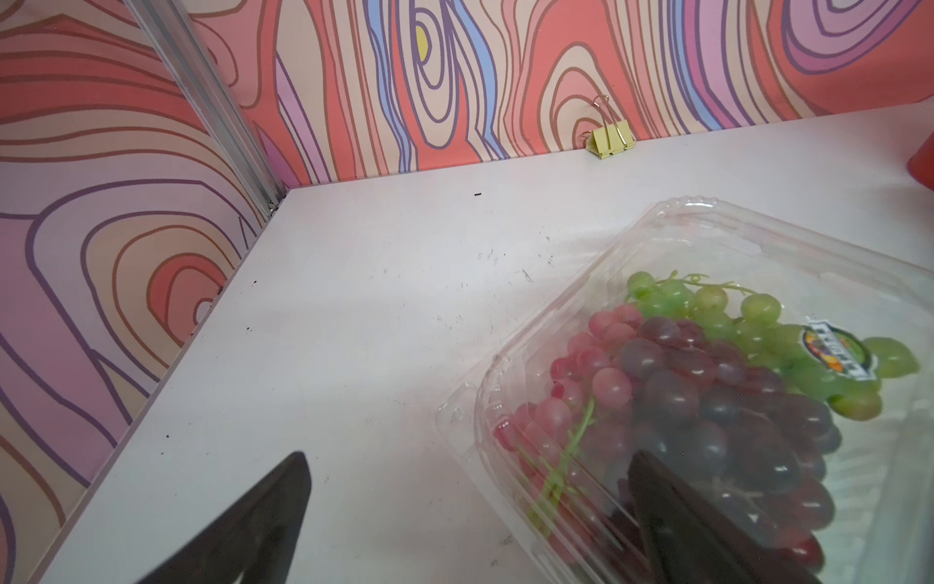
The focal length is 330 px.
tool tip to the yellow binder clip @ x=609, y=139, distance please 418 millimeters
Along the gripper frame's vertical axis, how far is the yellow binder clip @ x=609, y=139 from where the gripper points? up by 57 millimeters
